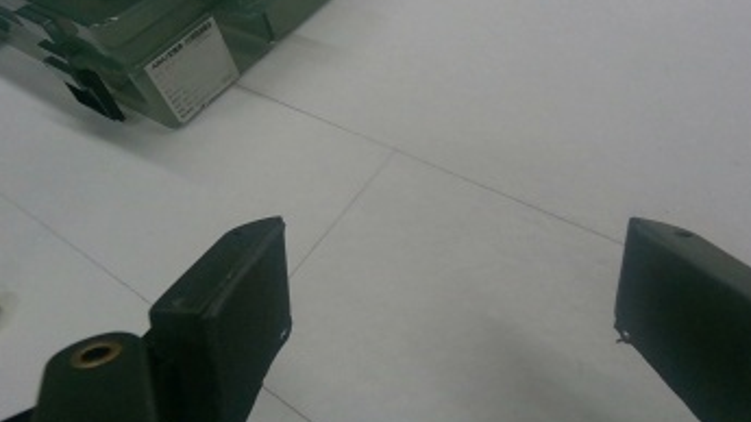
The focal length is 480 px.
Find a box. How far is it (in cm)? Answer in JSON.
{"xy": [149, 33], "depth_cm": 17.0}
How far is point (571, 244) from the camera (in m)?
0.151
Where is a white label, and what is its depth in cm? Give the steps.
Position in the image: (192, 70)
Opposite edges: (164, 95), (226, 47)
Apparent size = √((226 - 164)² + (95 - 47)²) = 78 px
Physical size ≈ 3.2 cm
Distance = focal length × physical size / apparent size = 480 × 3.2 / 78 = 19.7 cm
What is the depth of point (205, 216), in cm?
17.1
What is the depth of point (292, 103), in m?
0.200
